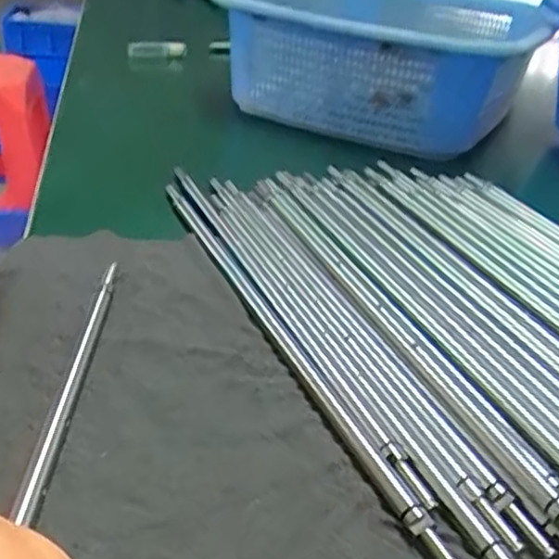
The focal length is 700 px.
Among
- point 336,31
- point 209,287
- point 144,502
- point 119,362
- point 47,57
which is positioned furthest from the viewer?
point 47,57

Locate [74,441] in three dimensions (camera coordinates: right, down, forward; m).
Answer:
(-0.066, 0.052, 0.224)

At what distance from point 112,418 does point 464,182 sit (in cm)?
27.7

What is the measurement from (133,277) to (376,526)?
0.159 metres

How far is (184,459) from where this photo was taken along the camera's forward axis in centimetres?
22.2

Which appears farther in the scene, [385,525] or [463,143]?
[463,143]

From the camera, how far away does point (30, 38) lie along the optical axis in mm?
1738

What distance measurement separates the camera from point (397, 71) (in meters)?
0.443

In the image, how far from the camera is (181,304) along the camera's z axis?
0.297 m

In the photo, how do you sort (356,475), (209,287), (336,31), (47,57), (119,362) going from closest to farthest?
(356,475)
(119,362)
(209,287)
(336,31)
(47,57)

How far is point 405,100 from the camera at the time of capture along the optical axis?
454 mm

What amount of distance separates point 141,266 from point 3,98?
3.758ft

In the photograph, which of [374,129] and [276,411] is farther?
[374,129]

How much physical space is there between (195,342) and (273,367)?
0.033m

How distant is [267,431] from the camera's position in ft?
0.780

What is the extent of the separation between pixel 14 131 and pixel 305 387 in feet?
4.017

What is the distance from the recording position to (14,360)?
256mm

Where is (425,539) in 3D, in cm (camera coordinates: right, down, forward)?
(4.2, 7.6, 20.2)

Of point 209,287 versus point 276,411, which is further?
point 209,287

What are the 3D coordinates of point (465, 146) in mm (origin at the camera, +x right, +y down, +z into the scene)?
(129, -92, 485)

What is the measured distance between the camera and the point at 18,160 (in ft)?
4.379

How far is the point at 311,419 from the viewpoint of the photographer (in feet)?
0.812
